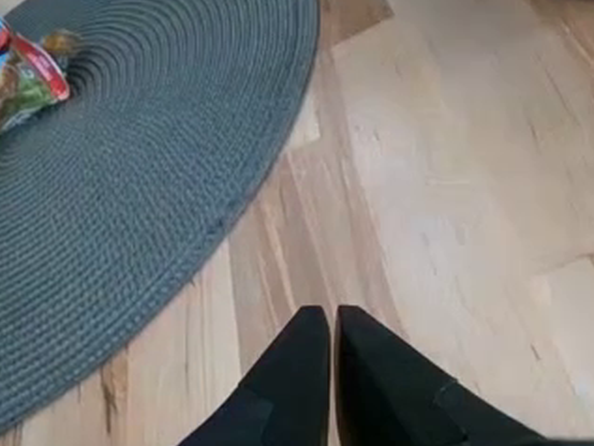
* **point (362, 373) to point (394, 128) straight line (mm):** 156
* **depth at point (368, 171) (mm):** 217
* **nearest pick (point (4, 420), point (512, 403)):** point (512, 403)
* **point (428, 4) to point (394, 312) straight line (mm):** 140
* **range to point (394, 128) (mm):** 223
